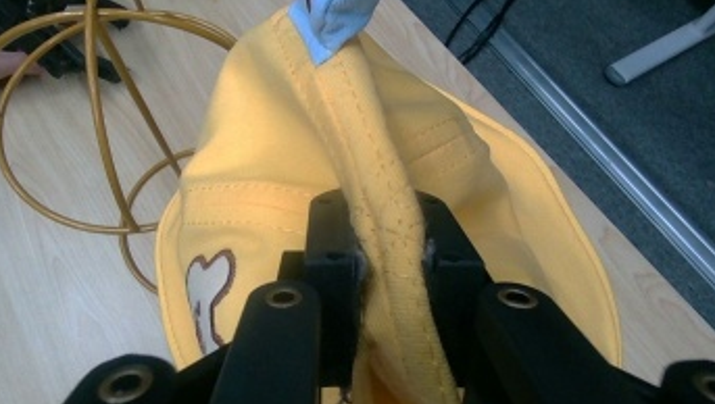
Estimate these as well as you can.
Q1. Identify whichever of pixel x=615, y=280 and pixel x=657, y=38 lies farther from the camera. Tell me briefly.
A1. Probably pixel x=657, y=38.

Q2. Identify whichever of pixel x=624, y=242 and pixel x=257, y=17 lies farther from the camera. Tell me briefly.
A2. Probably pixel x=257, y=17.

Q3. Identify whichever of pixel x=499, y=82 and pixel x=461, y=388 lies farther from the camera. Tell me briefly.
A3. Probably pixel x=499, y=82.

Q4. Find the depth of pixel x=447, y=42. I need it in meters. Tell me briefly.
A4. Depth: 1.351m.

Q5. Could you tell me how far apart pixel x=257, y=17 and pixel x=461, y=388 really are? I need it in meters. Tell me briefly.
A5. Best guess: 0.543m.

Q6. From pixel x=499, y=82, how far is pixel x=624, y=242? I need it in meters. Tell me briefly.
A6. approx 0.942m

